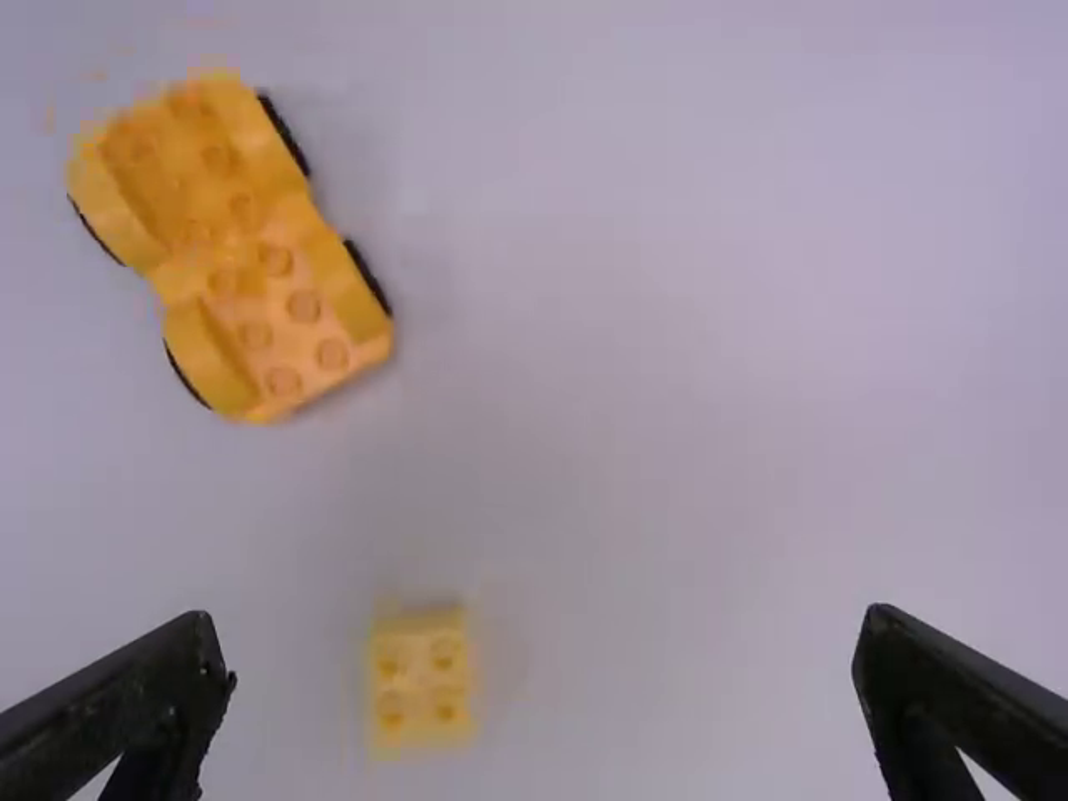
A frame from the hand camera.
Q: Jaw opening for the small block?
A: 31 mm.
